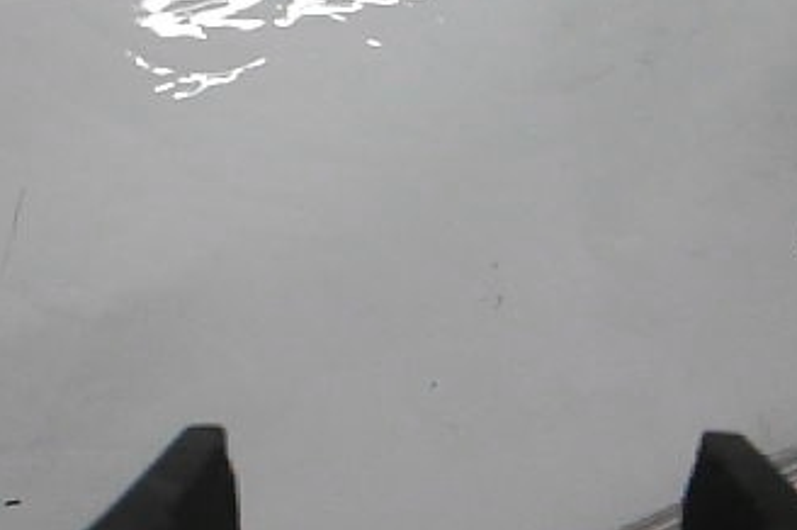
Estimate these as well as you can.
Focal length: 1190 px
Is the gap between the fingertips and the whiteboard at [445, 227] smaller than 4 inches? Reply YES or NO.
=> NO
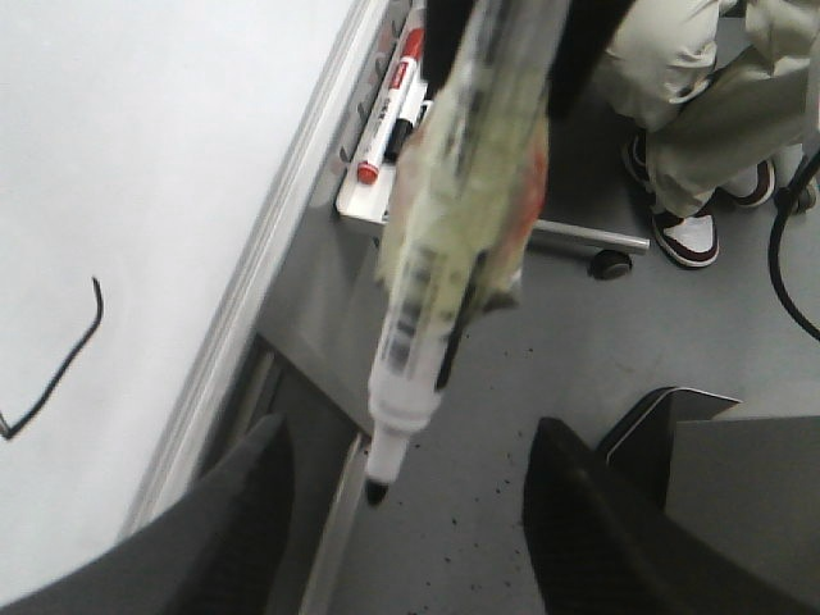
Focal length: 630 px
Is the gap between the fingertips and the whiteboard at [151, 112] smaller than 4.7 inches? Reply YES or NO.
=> NO
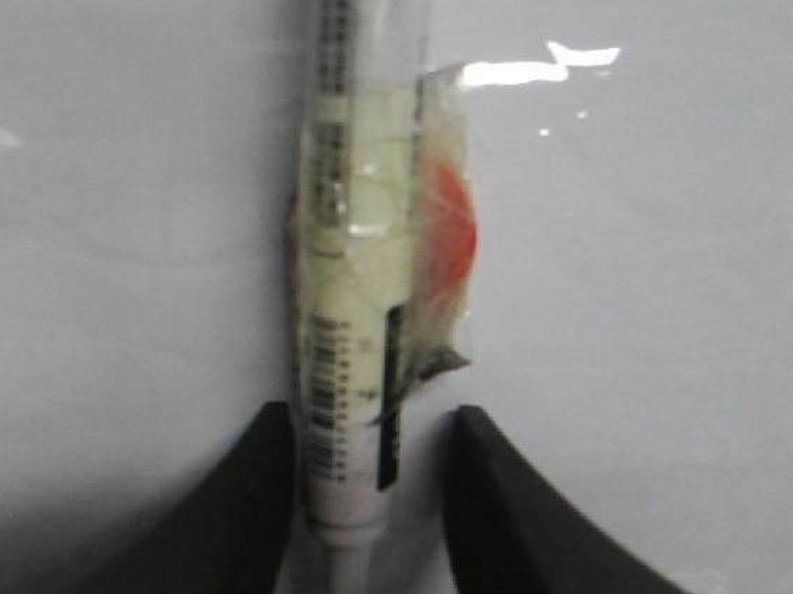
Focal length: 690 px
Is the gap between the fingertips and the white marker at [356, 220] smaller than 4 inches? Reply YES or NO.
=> YES
